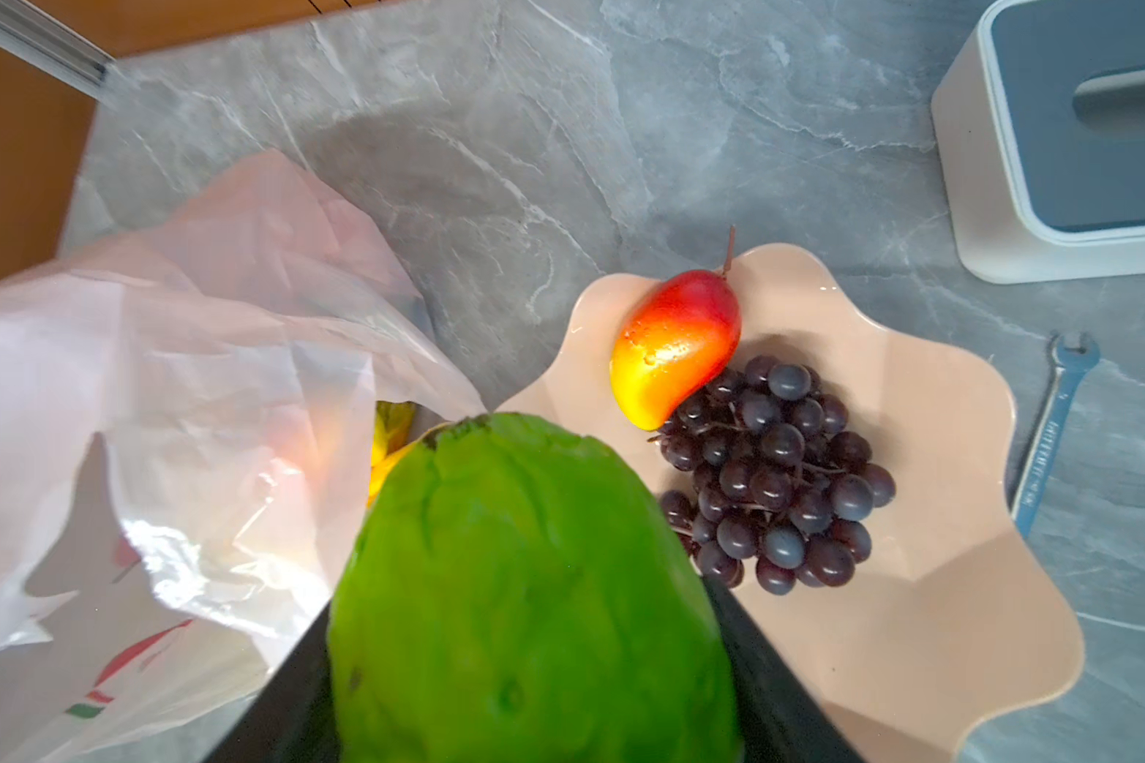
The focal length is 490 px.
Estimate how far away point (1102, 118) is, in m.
0.22
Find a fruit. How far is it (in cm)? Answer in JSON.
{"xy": [482, 597], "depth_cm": 6.3}
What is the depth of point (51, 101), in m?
0.59
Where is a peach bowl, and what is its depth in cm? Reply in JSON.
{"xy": [945, 639], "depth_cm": 21.1}
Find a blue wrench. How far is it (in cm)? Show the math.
Position in the image: (1077, 362)
Endpoints: (1029, 529), (1075, 349)
Apparent size = sqrt((1075 - 1029)^2 + (529 - 349)^2) = 186 px
Real size: about 8.9 cm
Distance = focal length * real size / apparent size = 490 * 8.9 / 186 = 23.4 cm
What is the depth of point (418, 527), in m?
0.07
